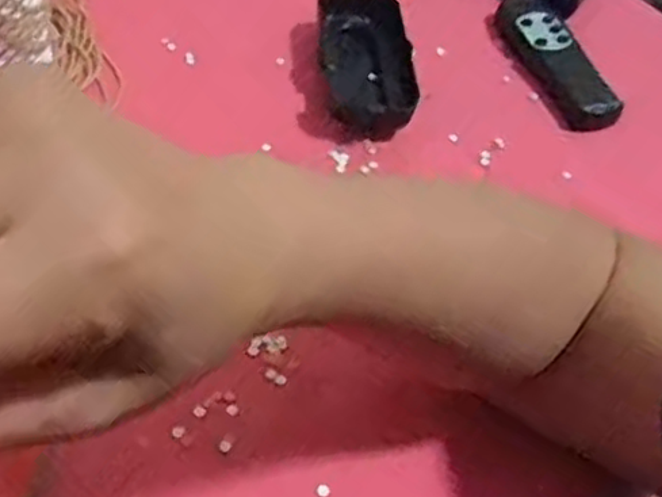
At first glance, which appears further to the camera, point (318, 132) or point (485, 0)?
point (485, 0)

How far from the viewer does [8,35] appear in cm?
41.1

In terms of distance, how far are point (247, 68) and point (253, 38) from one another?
2.6 centimetres

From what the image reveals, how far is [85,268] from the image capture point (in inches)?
5.64

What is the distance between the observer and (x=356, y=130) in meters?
0.486

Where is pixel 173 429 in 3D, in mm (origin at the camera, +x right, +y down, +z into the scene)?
(-69, 79, 359)

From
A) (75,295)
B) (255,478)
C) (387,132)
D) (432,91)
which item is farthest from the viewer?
(432,91)

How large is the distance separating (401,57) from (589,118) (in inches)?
4.70

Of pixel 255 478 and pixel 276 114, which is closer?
pixel 255 478

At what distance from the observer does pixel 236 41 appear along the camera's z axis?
0.531 meters

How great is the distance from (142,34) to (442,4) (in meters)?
0.204

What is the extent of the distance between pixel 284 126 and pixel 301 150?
19mm

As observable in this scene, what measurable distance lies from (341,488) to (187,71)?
0.926 ft

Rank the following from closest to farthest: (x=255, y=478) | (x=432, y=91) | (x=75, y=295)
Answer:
(x=75, y=295) < (x=255, y=478) < (x=432, y=91)

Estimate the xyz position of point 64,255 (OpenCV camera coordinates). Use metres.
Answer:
(-0.047, 0.001, 0.142)

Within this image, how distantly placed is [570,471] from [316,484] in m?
0.104

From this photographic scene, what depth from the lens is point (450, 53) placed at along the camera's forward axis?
55.0 cm

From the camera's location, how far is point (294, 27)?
1.773 feet

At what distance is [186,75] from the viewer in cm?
51.2

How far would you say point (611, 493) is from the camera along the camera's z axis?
34.5cm

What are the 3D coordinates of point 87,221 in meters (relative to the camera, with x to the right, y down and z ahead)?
(-0.044, -0.005, 0.146)

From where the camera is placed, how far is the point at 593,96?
1.715ft
